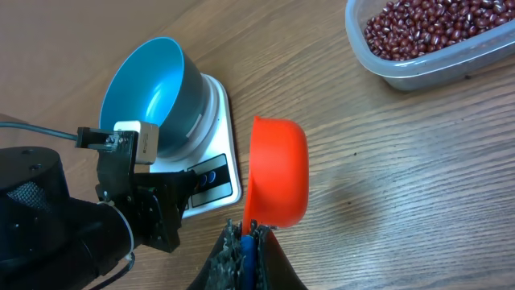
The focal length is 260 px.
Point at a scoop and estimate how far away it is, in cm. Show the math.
Location: (278, 192)
Opposite edges: (249, 175), (307, 181)
Size in pixels = sqrt((307 - 249)**2 + (181 - 175)**2) = 58 px
Actual size ~ 2.4 cm
Depth = focal length * actual size / size in pixels = 260 * 2.4 / 58 = 10.8 cm
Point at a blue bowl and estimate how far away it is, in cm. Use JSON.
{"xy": [154, 96], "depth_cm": 41.7}
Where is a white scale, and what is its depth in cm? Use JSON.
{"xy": [210, 144], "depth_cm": 35.7}
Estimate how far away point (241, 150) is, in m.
0.35
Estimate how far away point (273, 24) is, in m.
0.40
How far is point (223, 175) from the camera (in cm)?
33.4
